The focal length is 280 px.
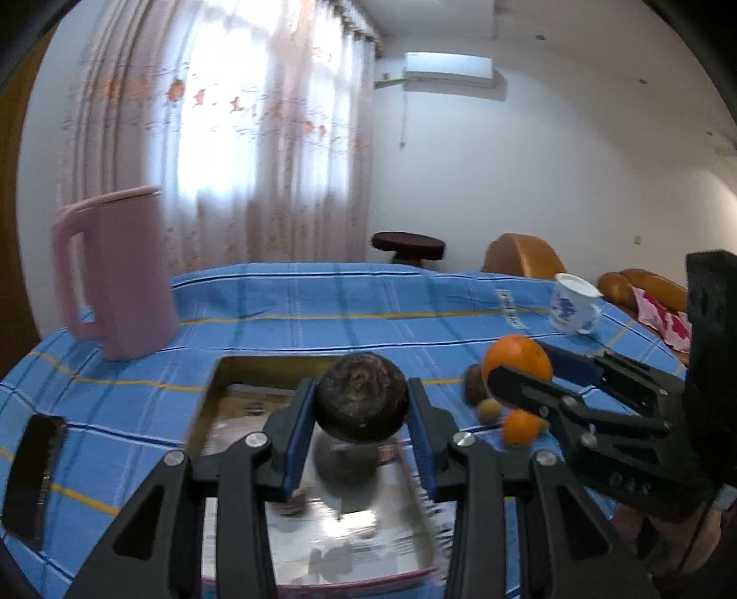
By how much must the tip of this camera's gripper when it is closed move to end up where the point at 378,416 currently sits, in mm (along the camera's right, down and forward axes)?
(7, 4, -29)

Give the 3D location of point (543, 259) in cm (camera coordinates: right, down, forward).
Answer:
(97.9, -30.1, 126.0)

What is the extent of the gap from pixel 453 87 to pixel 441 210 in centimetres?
126.0

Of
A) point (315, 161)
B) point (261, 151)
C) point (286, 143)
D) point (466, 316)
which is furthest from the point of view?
point (315, 161)

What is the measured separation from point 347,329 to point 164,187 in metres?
0.906

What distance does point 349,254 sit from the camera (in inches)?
93.97

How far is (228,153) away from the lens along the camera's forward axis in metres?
1.005

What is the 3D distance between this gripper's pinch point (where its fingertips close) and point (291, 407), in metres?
0.042

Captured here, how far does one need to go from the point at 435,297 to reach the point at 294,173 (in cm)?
135.4

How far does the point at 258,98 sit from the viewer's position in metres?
1.026

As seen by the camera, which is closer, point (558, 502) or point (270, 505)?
point (558, 502)

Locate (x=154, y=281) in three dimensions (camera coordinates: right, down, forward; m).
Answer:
(-0.267, -0.044, 0.292)

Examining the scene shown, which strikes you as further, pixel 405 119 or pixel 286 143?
pixel 405 119

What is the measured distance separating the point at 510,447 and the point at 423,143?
2.635 metres

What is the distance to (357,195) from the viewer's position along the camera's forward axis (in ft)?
7.434

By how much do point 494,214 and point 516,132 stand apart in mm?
854

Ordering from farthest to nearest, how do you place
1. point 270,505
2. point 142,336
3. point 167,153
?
point 167,153, point 142,336, point 270,505

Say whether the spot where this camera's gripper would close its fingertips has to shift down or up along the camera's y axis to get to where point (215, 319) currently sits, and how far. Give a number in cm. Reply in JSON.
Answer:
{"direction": "up", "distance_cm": 2.9}

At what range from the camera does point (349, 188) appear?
2084 mm

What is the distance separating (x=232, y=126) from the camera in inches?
37.64

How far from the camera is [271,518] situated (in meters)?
0.147

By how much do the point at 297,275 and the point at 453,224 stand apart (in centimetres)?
231.0

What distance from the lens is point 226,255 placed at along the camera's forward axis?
1.163 m

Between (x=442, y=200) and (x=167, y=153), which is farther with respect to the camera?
(x=442, y=200)

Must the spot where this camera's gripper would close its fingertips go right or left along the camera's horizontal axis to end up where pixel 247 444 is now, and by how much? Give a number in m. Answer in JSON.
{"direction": "left", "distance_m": 0.034}

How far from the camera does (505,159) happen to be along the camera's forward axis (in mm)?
2003

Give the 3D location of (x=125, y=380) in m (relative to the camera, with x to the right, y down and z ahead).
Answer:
(-0.274, 0.076, 0.236)
